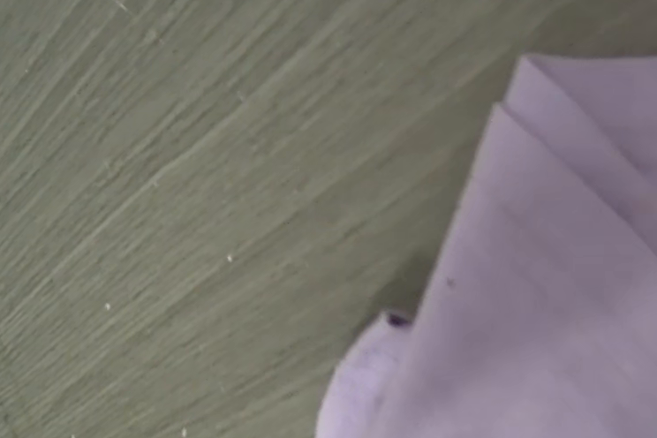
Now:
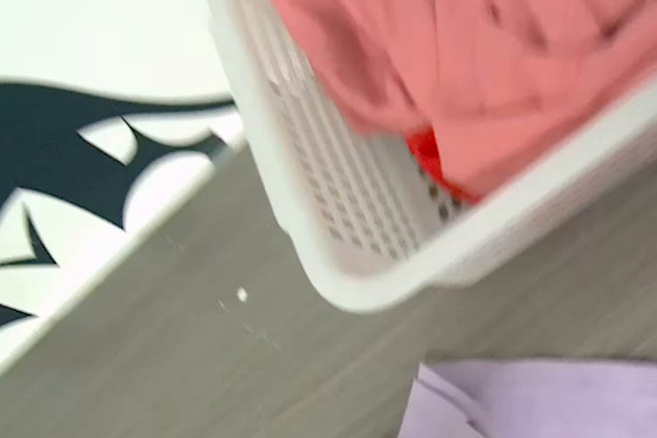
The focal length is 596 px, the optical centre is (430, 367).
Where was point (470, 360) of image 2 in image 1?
[625, 44]
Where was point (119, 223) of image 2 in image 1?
out of view
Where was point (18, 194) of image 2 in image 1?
out of view
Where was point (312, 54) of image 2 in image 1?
out of view
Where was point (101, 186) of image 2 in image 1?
out of view
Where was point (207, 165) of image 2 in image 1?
out of view
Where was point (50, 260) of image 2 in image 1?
out of view
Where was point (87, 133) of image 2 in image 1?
out of view
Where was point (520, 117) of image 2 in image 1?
out of view
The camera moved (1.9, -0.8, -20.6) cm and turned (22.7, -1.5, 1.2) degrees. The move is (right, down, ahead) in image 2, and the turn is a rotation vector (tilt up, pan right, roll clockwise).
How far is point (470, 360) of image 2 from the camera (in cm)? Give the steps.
Same point in image 1: (625, 44)
Lens distortion: small, but non-square pixels can throw off triangulation
Depth by eye ≈ 33.8 cm
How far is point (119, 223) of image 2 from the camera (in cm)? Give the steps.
Same point in image 1: out of view, so can't triangulate
Depth by eye ≈ 49.2 cm
